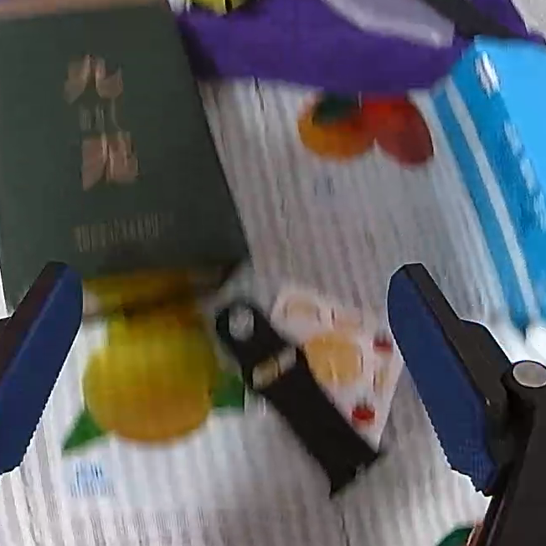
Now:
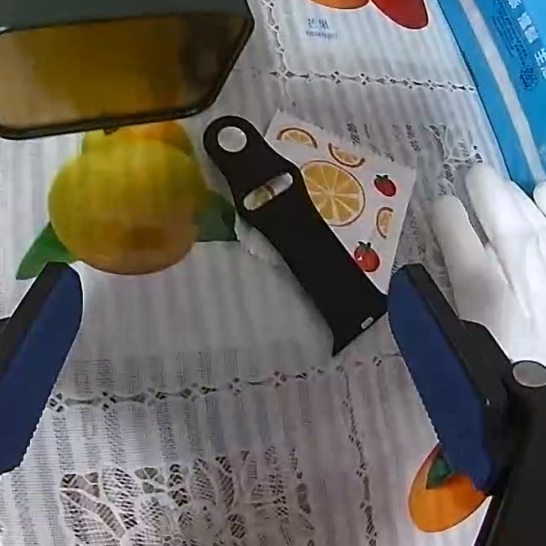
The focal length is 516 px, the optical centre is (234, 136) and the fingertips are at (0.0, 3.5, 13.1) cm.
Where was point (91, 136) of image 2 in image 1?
[114, 322]
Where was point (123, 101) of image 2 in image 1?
[140, 286]
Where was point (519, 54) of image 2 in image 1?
[519, 198]
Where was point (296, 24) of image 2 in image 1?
[302, 187]
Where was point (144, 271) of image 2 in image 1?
[167, 438]
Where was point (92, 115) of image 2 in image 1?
[113, 300]
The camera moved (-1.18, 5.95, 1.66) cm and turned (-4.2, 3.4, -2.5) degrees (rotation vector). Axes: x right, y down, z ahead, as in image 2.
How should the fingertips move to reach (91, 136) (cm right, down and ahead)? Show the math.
In image 1: (114, 322)
Lens distortion: too large to triangulate
Depth ≈ 17.9 cm
Right of the camera = (x - centre x) * depth / focal length = (91 - 234) * 17.9 / 516 = -5.0 cm
Down from the camera = (y - centre y) * depth / focal length = (136 - 136) * 17.9 / 516 = 0.0 cm
From the fingertips = (right, down, depth) - fingertips = (-5.0, 0.0, 17.9) - (0.0, 3.5, 13.1) = (-5.0, -3.5, 4.8) cm
Between the fingers? no
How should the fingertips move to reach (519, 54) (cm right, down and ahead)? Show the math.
In image 1: (519, 198)
Lens distortion: too large to triangulate
Depth ≈ 22.2 cm
Right of the camera ≈ 13.9 cm
Down from the camera ≈ -4.0 cm
From the fingertips = (right, down, depth) - fingertips = (13.9, -4.0, 22.2) - (0.0, 3.5, 13.1) = (13.9, -7.5, 9.1) cm
Between the fingers? no
